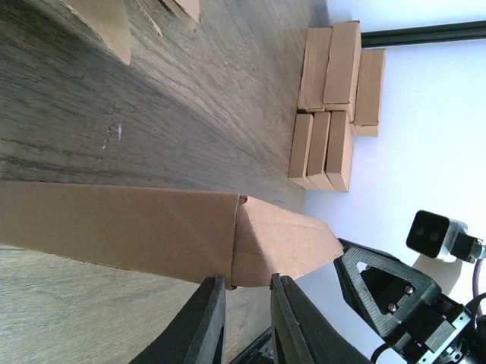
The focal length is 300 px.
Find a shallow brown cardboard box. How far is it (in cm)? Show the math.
Location: (190, 235)
Opposite edges: (166, 275), (172, 190)
Size in pixels = √((172 - 166)² + (275 - 190)²) = 85 px
Real size ≈ 2.8 cm
Distance from the camera = focal length × real size / size in pixels = 300 × 2.8 / 85 = 9.9 cm
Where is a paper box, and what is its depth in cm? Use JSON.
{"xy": [339, 148], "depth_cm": 60.1}
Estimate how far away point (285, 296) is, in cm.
7.5
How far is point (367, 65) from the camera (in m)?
0.680
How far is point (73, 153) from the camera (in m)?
0.179
